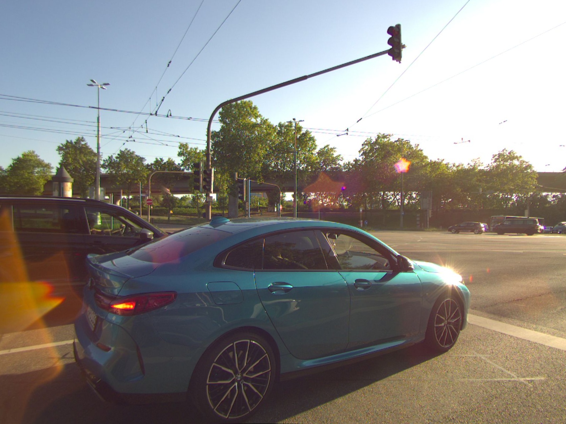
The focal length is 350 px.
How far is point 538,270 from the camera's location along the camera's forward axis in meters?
10.3

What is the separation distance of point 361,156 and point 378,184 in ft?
24.2

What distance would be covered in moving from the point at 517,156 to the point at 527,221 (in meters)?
44.5

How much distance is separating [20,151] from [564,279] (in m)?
88.5

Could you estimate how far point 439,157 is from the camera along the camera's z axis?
71793mm

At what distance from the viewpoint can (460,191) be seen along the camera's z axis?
220ft

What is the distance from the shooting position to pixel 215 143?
1932 inches

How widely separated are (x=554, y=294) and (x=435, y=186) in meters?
64.8

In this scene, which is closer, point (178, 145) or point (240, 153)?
point (240, 153)

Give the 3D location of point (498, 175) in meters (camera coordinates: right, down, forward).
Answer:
(48.58, -7.85, 81.85)

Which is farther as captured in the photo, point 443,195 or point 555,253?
point 443,195

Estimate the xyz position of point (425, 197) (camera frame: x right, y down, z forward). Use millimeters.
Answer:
(22822, -2258, 57508)

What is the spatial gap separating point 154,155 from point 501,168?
75062mm

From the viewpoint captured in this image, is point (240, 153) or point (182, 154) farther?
point (182, 154)

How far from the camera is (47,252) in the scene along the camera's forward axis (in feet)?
14.7

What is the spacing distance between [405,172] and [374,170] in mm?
5788

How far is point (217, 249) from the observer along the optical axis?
2.65 m

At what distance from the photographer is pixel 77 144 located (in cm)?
6708

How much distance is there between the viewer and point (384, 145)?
6721 cm

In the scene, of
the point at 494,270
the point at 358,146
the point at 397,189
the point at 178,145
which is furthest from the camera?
the point at 358,146

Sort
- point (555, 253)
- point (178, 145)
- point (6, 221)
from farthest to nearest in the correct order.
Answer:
point (178, 145)
point (555, 253)
point (6, 221)

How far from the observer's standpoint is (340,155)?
3089 inches

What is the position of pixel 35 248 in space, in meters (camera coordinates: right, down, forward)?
(-3.25, 0.46, 4.39)
